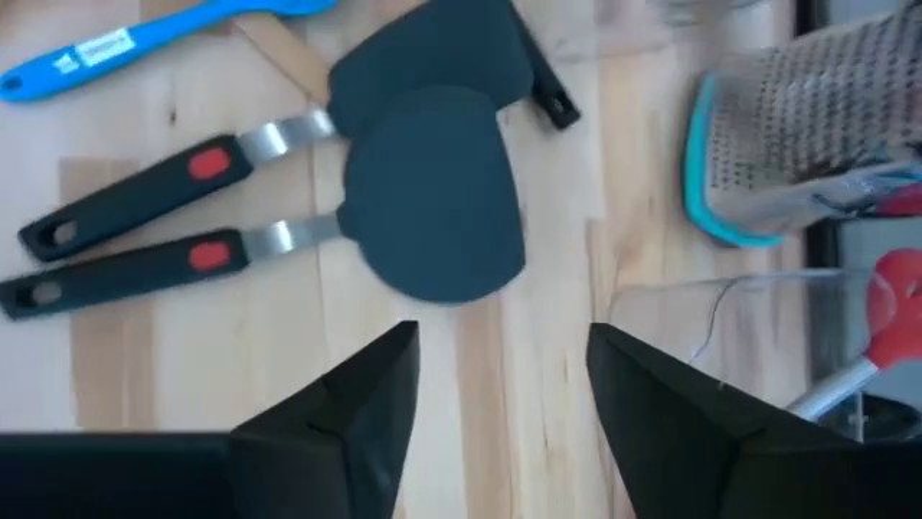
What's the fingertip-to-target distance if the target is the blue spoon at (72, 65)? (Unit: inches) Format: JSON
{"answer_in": 11}

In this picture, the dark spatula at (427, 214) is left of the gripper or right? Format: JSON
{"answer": "left"}

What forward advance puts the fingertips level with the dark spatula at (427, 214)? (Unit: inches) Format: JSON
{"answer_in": 7}

